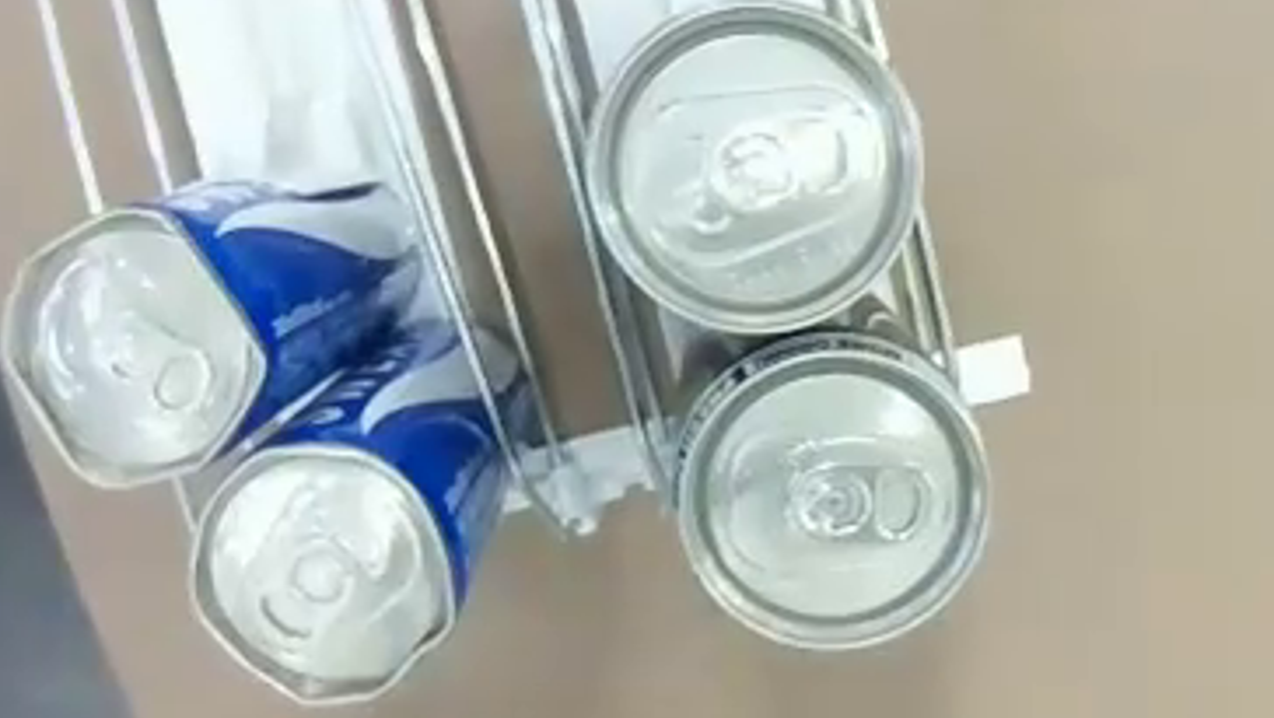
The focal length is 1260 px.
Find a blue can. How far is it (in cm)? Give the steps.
Location: (344, 537)
Opposite edges: (292, 424), (463, 595)
Size in the image = √((463 − 292)² + (595 − 424)²) = 242 px
True size ≈ 4.5 cm
Depth = focal length × true size / size in the image = 1260 × 4.5 / 242 = 23.4 cm
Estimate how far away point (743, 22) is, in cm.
19.5
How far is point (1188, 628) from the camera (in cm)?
37.1
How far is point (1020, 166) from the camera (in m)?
0.337
